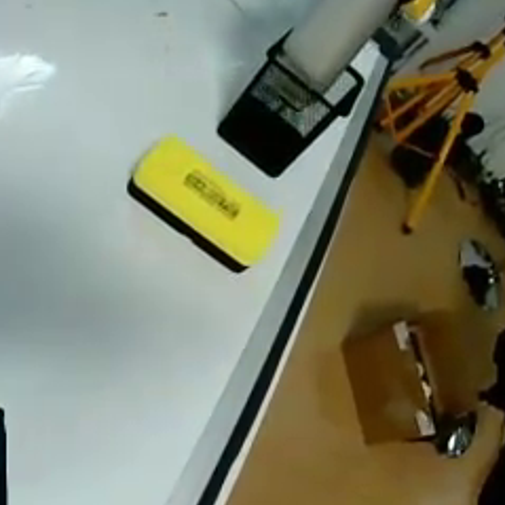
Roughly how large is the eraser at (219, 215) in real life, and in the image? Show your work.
Physical span ~ 11.4 cm
Edges: (141, 155), (266, 252)
Span in pixels = sqrt((266 - 141)**2 + (252 - 155)**2) = 158 px
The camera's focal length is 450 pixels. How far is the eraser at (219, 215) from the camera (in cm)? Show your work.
Depth = focal length * physical span / span in pixels = 450 * 11.4 / 158 = 32.5 cm
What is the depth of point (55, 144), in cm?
30.0
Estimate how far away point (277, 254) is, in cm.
36.0
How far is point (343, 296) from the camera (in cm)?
145.8
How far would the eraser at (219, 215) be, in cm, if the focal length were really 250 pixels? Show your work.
Depth = focal length * physical span / span in pixels = 250 * 11.4 / 158 = 18.0 cm
